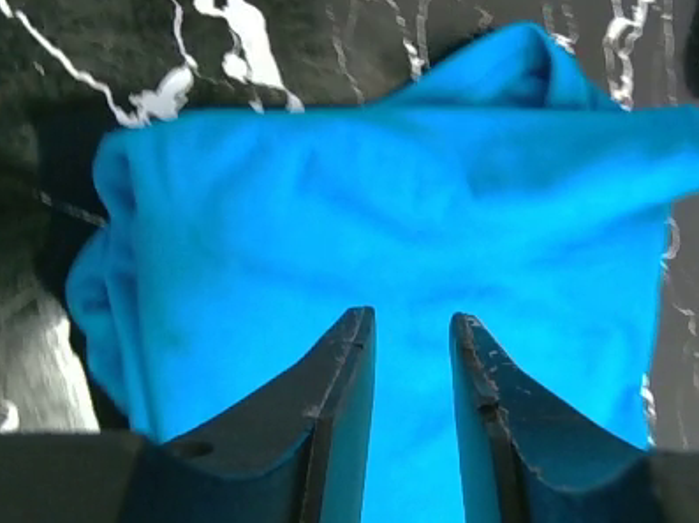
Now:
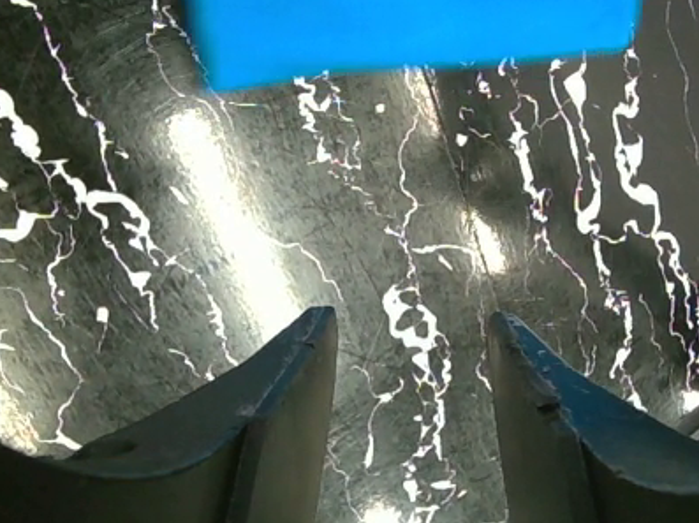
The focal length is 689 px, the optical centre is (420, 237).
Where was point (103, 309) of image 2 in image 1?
out of view
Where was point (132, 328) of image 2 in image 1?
out of view
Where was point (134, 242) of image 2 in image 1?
out of view
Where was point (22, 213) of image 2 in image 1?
out of view
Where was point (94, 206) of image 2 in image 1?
out of view
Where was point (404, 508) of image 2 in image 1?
out of view
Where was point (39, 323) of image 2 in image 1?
out of view
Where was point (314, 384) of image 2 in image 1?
on the gripper
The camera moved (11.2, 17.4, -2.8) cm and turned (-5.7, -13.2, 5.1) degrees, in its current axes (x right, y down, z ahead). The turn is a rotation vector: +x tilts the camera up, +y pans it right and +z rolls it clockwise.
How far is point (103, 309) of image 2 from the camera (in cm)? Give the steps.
Match in image 1: out of view, so can't triangulate
Depth: about 28.8 cm
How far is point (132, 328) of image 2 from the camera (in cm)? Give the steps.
Match in image 1: out of view, so can't triangulate
Depth: about 29.5 cm
